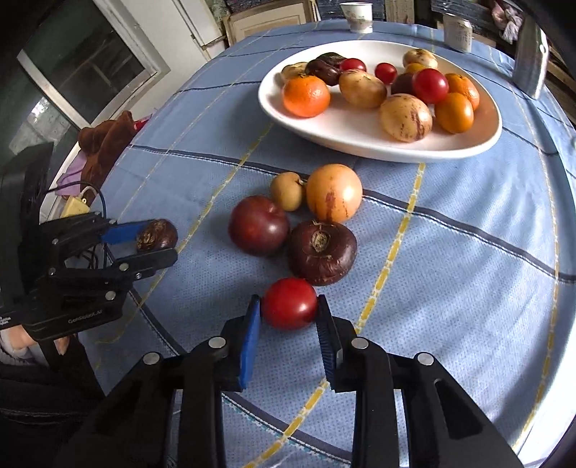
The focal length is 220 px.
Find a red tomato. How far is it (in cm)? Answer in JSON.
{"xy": [288, 302], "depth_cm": 11.0}
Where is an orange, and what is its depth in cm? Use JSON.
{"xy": [305, 95], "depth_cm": 16.0}
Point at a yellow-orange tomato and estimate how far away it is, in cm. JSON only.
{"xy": [333, 187], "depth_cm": 13.0}
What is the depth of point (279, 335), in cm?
12.8
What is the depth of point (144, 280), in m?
0.178
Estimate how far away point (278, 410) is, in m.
0.105
